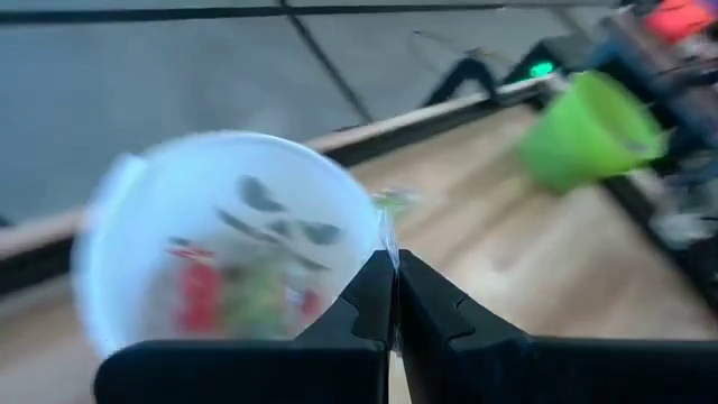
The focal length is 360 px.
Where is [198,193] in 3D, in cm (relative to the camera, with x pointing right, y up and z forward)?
(-10.0, 0.7, 22.3)

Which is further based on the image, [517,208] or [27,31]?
[27,31]

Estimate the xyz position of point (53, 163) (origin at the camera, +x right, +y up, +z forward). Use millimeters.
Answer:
(-920, 125, 1073)

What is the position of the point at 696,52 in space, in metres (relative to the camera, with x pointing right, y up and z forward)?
(1.245, 0.569, 1.340)

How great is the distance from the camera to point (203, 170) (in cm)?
20.8

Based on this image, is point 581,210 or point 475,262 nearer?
point 475,262

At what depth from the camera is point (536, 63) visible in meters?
2.005

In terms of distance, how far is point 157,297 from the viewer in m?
0.236

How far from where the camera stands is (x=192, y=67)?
57.93 inches

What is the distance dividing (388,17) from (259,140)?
2506 millimetres

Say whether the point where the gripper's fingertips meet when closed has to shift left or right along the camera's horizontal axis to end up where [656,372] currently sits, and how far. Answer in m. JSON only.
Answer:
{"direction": "right", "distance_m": 0.019}

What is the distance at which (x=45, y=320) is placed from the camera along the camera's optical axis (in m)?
0.219

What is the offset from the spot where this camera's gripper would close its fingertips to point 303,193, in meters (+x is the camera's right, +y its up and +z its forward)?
(-0.049, 0.027, 0.133)

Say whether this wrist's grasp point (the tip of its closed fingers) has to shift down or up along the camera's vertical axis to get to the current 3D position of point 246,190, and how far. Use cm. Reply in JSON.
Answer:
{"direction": "up", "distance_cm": 2.9}

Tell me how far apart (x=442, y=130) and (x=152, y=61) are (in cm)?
138.8

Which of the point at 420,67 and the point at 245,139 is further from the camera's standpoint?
the point at 420,67

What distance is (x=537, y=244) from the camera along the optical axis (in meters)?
0.452

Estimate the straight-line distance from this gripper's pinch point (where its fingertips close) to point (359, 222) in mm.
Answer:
119

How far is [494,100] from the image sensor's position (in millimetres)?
537

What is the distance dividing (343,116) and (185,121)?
27.07 inches

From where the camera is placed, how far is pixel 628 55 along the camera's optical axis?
52.72 inches

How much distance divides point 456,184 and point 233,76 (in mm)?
1383

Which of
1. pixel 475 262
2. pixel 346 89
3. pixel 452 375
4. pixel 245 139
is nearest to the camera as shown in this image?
pixel 452 375

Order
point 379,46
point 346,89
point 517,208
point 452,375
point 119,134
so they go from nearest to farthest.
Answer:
point 452,375 < point 517,208 < point 119,134 < point 346,89 < point 379,46

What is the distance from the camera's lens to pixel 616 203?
58.8 cm

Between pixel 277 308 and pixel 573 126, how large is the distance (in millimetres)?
423

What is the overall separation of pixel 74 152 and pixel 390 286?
137.9 cm
